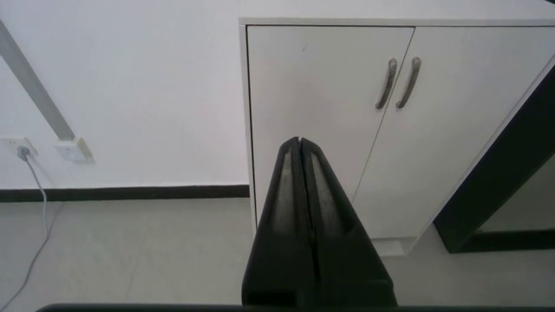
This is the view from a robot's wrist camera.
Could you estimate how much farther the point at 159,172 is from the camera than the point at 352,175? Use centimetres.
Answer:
32.6cm
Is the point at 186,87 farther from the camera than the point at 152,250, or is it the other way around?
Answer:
the point at 152,250
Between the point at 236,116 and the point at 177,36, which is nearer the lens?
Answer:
the point at 177,36
